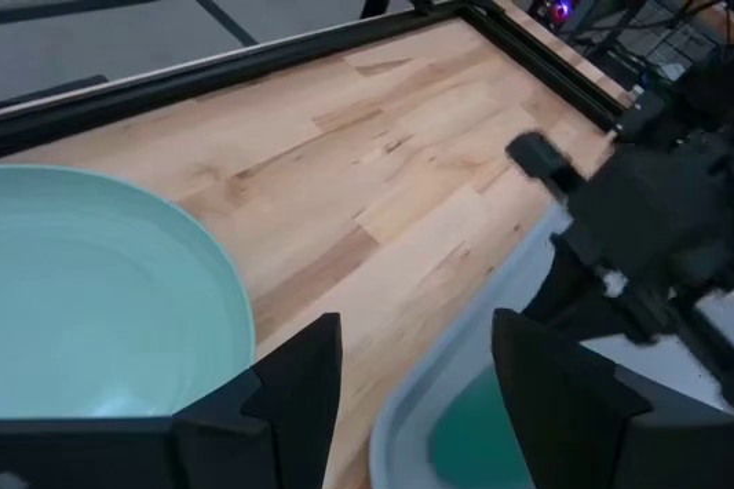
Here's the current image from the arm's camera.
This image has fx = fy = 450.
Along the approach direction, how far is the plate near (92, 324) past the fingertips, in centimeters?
For the fingertips to be even with the plate near (92, 324), the arm must advance 15.1 centimeters.

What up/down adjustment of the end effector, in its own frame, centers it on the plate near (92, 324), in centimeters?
The gripper's vertical error to the plate near (92, 324), expressed in its own frame, is 8.3 centimeters down.

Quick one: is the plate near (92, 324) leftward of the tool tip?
Yep.

